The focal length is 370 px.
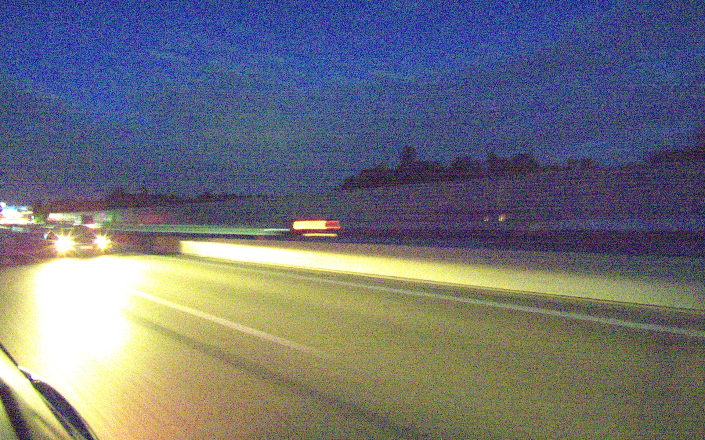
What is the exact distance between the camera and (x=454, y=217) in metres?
28.8

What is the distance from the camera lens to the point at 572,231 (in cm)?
2217

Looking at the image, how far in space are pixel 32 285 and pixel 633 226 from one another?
27.3 meters

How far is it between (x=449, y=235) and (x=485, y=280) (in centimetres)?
2195

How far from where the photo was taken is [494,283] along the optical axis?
752 cm

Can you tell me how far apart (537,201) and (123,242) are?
27315 millimetres

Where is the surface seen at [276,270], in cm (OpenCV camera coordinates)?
(-221, 158, 1146)

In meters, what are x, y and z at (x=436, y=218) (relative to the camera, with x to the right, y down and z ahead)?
(7.30, -0.01, 29.86)

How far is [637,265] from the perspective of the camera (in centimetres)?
605

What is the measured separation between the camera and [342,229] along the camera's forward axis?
22.6m

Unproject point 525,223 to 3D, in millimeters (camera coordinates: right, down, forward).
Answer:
(12261, 286, 25115)

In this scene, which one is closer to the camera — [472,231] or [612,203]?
[612,203]

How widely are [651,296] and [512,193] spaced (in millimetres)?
21341

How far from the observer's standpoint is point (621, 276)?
6222mm

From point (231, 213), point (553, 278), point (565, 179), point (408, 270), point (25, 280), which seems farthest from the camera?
point (231, 213)

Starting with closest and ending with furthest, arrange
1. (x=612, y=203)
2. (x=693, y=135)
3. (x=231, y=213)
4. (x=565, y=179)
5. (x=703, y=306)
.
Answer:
(x=703, y=306), (x=612, y=203), (x=565, y=179), (x=693, y=135), (x=231, y=213)

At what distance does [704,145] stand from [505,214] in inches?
631

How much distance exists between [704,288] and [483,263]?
3349 millimetres

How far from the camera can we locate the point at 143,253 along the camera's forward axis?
19788 mm

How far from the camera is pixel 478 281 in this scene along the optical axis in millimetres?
7696

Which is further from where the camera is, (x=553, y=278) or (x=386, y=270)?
(x=386, y=270)

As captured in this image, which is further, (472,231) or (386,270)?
(472,231)

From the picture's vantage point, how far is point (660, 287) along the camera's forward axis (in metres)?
5.85
